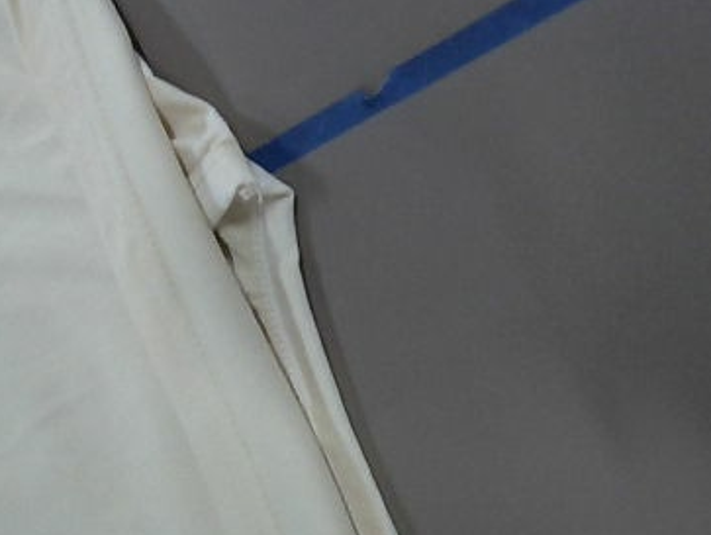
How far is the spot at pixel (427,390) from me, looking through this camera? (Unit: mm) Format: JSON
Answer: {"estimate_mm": 268}
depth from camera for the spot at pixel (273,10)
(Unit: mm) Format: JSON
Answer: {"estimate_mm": 284}
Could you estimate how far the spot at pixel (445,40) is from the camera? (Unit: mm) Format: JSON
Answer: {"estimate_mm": 257}
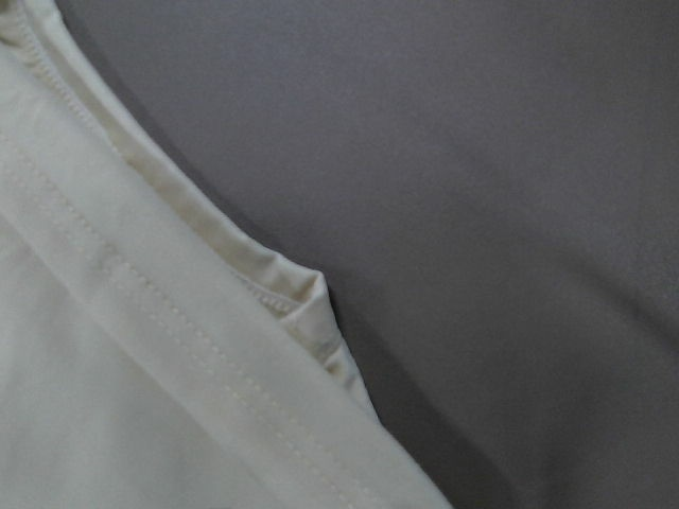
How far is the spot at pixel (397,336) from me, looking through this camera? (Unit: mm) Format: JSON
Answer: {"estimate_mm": 152}
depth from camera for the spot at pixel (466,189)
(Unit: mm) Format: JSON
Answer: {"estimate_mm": 151}
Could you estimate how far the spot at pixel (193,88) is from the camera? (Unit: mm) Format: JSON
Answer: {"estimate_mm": 164}
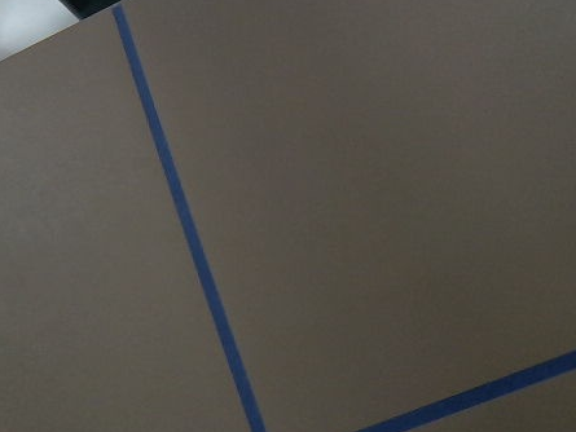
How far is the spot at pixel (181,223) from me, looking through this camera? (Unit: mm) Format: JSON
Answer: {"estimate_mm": 453}
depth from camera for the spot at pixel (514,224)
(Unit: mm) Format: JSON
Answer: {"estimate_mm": 402}
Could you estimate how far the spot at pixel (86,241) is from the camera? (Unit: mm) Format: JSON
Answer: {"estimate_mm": 466}
